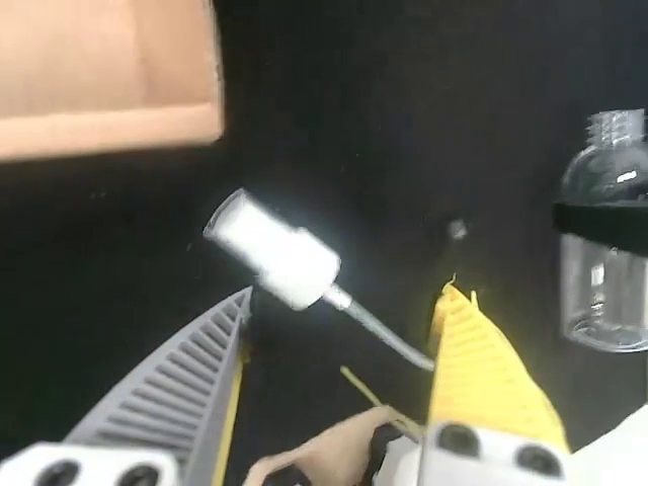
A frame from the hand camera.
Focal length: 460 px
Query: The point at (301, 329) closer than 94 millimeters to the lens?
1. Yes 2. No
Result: 2
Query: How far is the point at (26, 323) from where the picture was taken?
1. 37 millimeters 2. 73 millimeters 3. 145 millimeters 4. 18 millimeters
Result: 3
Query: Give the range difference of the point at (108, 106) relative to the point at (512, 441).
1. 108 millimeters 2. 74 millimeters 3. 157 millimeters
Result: 2
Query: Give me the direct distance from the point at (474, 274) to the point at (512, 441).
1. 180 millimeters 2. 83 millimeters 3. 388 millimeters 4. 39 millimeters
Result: 1
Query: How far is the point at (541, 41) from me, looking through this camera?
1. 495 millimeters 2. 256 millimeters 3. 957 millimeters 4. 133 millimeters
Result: 2
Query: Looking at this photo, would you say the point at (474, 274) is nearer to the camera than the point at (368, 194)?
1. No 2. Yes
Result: 1
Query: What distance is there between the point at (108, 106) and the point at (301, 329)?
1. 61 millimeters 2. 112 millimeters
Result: 2
